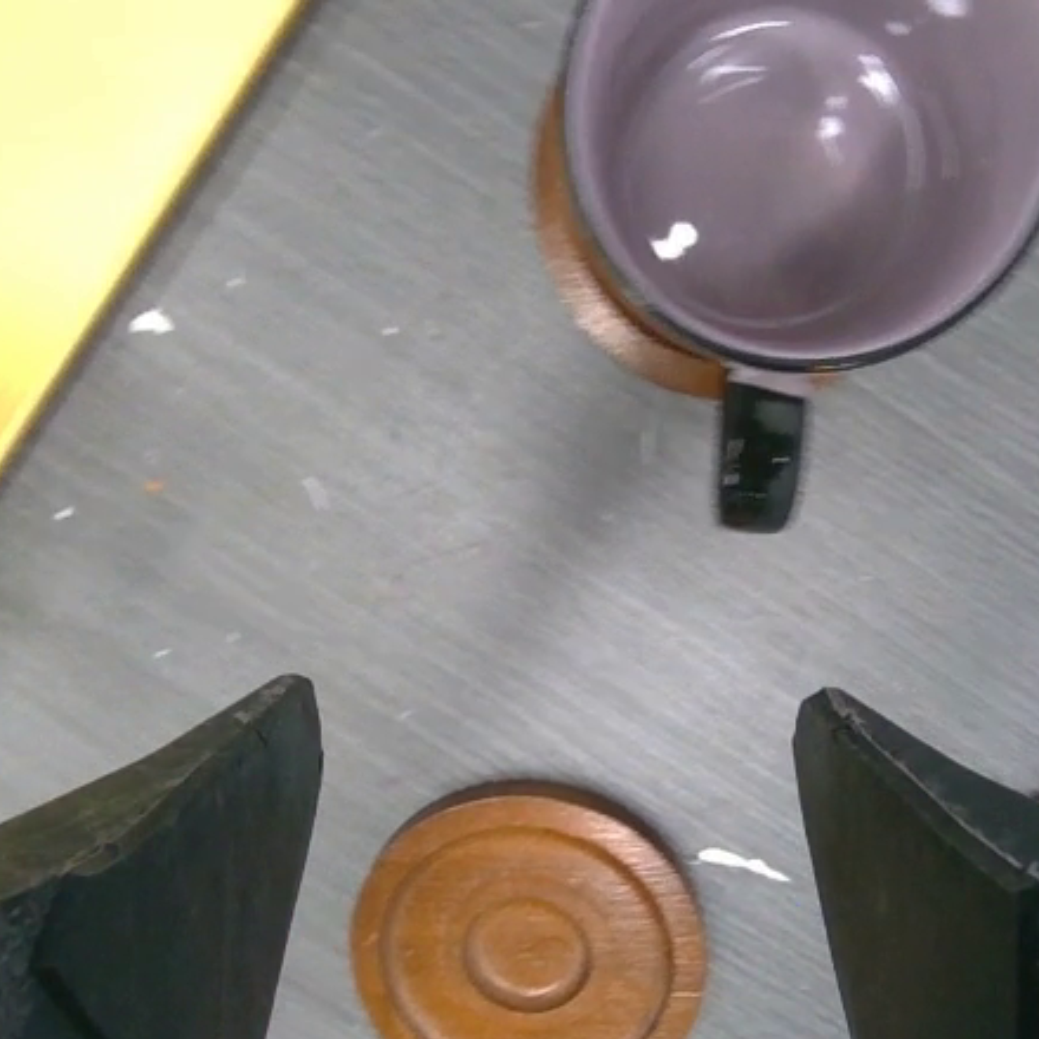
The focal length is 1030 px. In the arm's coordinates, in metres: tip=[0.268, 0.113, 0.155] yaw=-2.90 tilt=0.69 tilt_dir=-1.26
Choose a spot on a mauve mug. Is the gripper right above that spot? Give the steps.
Mauve mug: pixel (813, 142)
Where the gripper would land: (593, 549)
Error right in the image ≈ 0.055 m
Error up in the image ≈ 0.105 m
Image right, in the arm's axes = (cos(yaw), sin(yaw)) = (cos(-2.90), sin(-2.90)) = (-0.971, -0.239)
Image up, in the arm's axes = (-sin(yaw), cos(yaw)) = (0.239, -0.971)
Move = error right × image right + error up × image up = 0.055 × (-0.971, -0.239) + 0.105 × (0.239, -0.971) = (-0.028, -0.115) m
Goal = tip + move = (0.268, 0.113) + (-0.028, -0.115) = (0.240, -0.002) m
Length of the move = √((-0.028)² + (-0.115)²) = 0.118 m
Lined up (within 0.02 m)? 0.118 ≥ 0.02, so no
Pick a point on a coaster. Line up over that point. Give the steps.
Coaster: pixel (527, 943)
Where the gripper would land: (593, 549)
Error right in the image ≈ -0.021 m
Error up in the image ≈ -0.123 m
Image right, in the arm's axes = (cos(yaw), sin(yaw)) = (cos(-2.90), sin(-2.90)) = (-0.971, -0.239)
Image up, in the arm's axes = (-sin(yaw), cos(yaw)) = (0.239, -0.971)
Move = error right × image right + error up × image up = -0.021 × (-0.971, -0.239) + (-0.123) × (0.239, -0.971) = (-0.009, 0.124) m
Goal = tip + move = (0.268, 0.113) + (-0.009, 0.124) = (0.259, 0.237) m
Length of the move = √((-0.009)² + 0.124²) = 0.124 m
Lined up before moving (within 0.02 m)? 0.124 ≥ 0.02, so no
